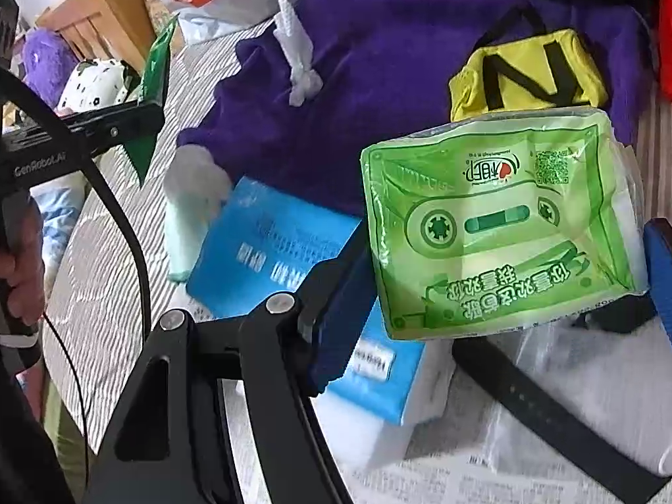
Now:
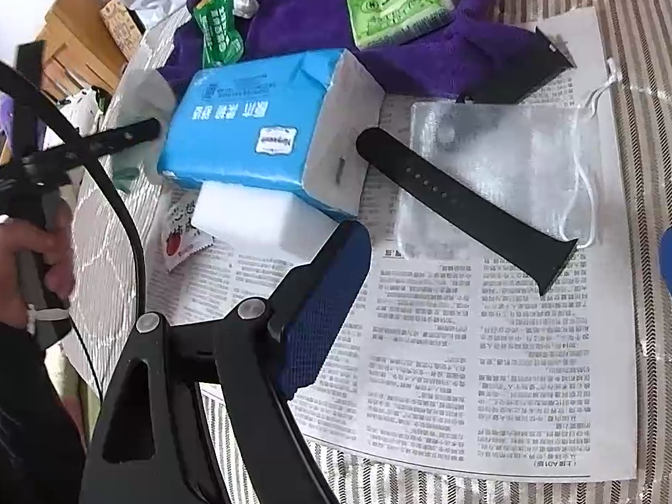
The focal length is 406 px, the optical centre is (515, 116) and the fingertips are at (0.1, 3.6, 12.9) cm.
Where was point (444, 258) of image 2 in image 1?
[536, 475]
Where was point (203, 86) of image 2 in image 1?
[251, 212]
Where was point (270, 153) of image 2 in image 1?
[363, 375]
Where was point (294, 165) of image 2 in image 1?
[393, 396]
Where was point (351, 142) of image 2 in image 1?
[448, 350]
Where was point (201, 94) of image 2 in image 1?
[249, 225]
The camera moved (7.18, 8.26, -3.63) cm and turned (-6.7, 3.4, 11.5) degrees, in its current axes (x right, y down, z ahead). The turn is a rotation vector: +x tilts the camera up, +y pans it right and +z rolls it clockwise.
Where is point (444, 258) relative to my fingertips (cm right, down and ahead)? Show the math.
Match in image 1: (536, 475)
Lens distortion: too large to triangulate
Estimated depth ≈ 19.8 cm
Right of the camera ≈ -3.7 cm
Down from the camera ≈ 7.3 cm
Offset = (right, down, depth) - fingertips = (-3.7, 7.3, 19.8) - (0.1, 3.6, 12.9) = (-3.8, 3.7, 6.9) cm
Between the fingers? no
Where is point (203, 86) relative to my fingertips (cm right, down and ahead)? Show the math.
Match in image 1: (251, 212)
Lens distortion: too large to triangulate
Estimated depth ≈ 22.1 cm
Right of the camera ≈ -21.9 cm
Down from the camera ≈ -2.1 cm
Offset = (right, down, depth) - fingertips = (-21.9, -2.1, 22.1) - (0.1, 3.6, 12.9) = (-22.0, -5.7, 9.2) cm
Between the fingers? no
